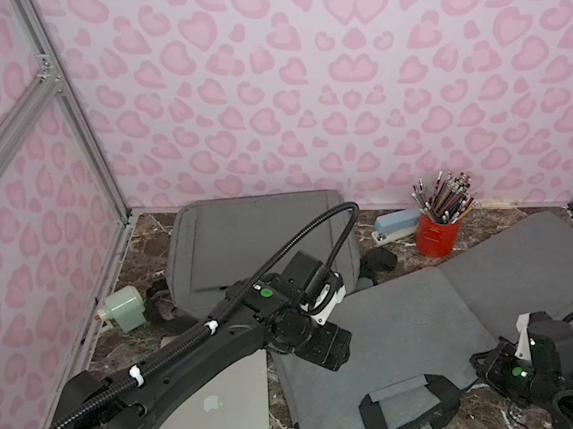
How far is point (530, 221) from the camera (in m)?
1.192
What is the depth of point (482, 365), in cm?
74.1
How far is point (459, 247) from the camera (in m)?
1.154
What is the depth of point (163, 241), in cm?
117.7
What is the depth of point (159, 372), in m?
0.481
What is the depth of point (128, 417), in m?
0.441
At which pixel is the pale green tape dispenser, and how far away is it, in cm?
(124, 306), 96.1 cm
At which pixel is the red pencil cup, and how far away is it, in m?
(435, 240), 1.084 m
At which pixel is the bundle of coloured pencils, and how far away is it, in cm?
(450, 198), 104.5 cm
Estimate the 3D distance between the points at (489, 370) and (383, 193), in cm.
61.1
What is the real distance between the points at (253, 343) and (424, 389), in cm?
40.2
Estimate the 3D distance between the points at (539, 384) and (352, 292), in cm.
43.5
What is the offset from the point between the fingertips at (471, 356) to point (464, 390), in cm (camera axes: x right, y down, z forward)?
-2.0, 5.3, -2.6
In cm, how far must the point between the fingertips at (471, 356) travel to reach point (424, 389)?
10.1
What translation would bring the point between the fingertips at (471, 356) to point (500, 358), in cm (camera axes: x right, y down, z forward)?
1.3, -1.9, -10.4
